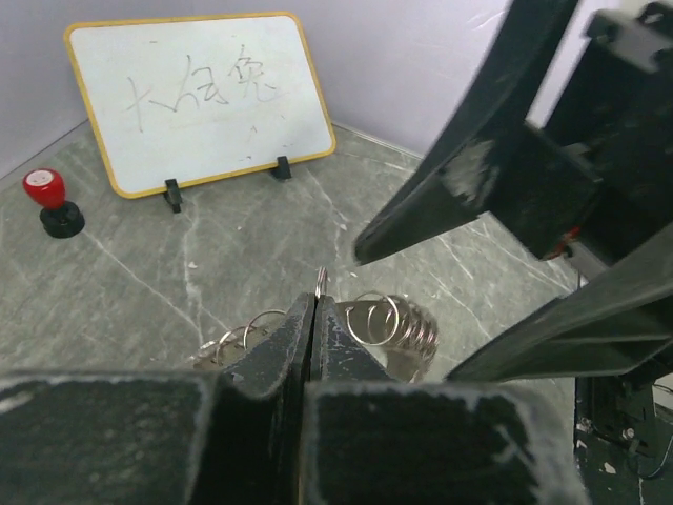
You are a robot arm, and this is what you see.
how far between the surface at (154, 128) and the surface at (225, 197)
(Unit: cm)

11.7

how far between the surface at (133, 72) and the surface at (43, 346)
(Unit: cm)

32.7

how far between the surface at (576, 262) and the surface at (521, 284)
(Unit: cm)

38.1

What depth would a depth sensor at the camera report for the surface at (521, 284), in cm?

53.3

What's the camera's distance to the surface at (576, 262), in cm?

17.8

Give me the depth of the surface at (43, 346). (Unit: cm)

39.0

What is the depth value of the surface at (154, 128), in cm?

49.8

